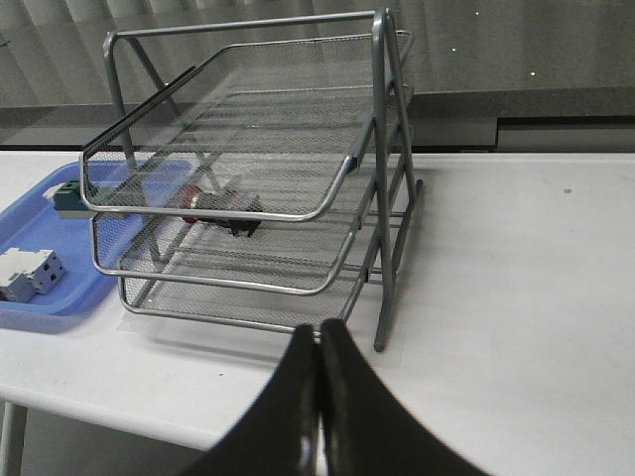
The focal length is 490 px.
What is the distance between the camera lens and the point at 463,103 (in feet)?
2.124

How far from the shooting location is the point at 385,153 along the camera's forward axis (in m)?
0.425

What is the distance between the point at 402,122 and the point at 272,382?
0.460 meters

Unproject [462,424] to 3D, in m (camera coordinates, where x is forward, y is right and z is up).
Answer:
(0.385, 0.116, -0.155)

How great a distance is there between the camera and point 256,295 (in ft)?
1.733

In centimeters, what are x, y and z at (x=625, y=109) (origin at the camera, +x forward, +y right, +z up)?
(59.1, 37.3, 14.0)

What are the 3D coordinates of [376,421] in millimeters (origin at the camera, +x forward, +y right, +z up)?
(71, 9, -28)

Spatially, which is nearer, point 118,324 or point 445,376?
point 445,376

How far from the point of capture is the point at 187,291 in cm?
55.2

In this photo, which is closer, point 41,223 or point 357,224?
point 357,224

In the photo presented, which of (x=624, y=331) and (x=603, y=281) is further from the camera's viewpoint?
(x=603, y=281)

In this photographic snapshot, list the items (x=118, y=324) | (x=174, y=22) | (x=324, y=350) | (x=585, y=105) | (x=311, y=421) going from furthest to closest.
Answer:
(x=174, y=22) > (x=585, y=105) > (x=118, y=324) > (x=324, y=350) > (x=311, y=421)

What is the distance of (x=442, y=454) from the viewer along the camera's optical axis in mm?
63

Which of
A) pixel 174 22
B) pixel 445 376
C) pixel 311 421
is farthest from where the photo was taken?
pixel 174 22

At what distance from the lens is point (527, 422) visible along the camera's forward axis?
0.377m

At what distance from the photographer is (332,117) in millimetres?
508

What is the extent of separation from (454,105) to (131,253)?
1.461 feet

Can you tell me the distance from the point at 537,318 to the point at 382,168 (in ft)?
0.655

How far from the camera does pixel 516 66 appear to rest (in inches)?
26.42

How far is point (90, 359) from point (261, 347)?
0.181 m

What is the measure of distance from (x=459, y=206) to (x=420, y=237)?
0.240ft

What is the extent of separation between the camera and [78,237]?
2.223ft

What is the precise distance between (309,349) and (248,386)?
376 millimetres
